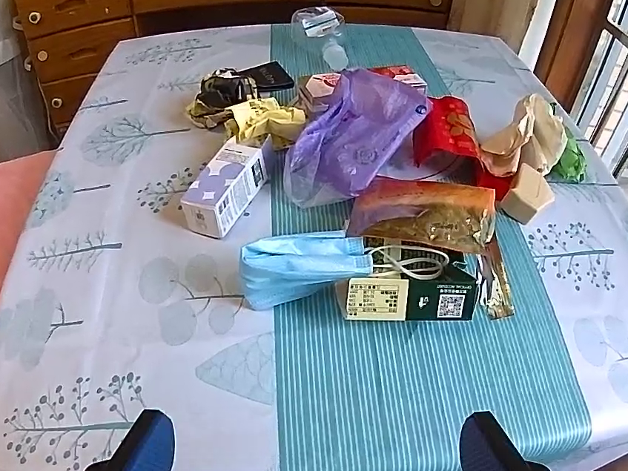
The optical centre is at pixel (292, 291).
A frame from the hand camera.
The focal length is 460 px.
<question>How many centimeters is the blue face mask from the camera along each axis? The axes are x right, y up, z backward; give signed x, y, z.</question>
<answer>(-0.7, 2.1, -27.6)</answer>
